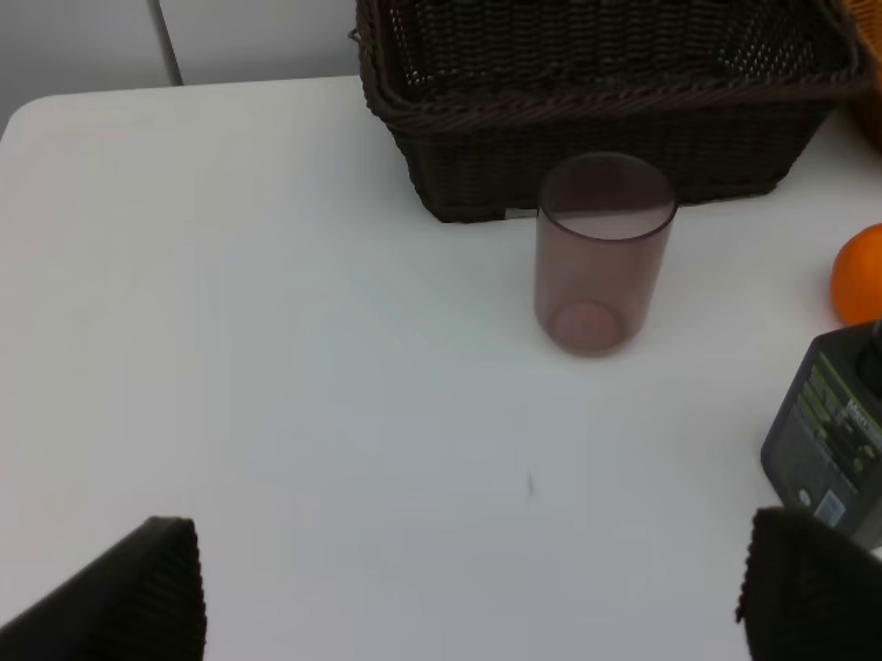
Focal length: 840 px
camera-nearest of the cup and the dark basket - The cup.
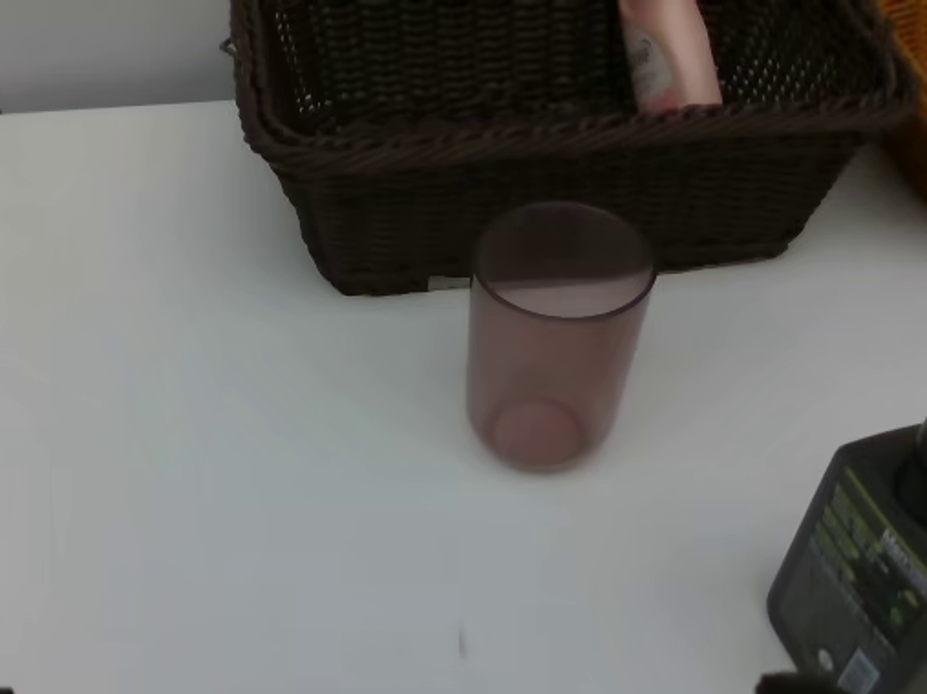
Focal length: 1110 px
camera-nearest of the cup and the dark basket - The cup.
